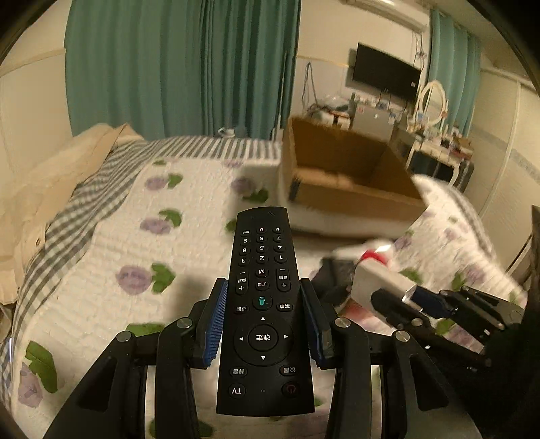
pixel (327, 101) camera distance: 1.48 metres
viewer distance to pixel (424, 192): 0.40 metres
pixel (286, 200) camera range: 0.26 metres
deeper of pixel (231, 117) and pixel (326, 341): pixel (231, 117)
depth of pixel (334, 99): 1.44 metres
pixel (265, 114) distance from viewpoint: 1.93 metres
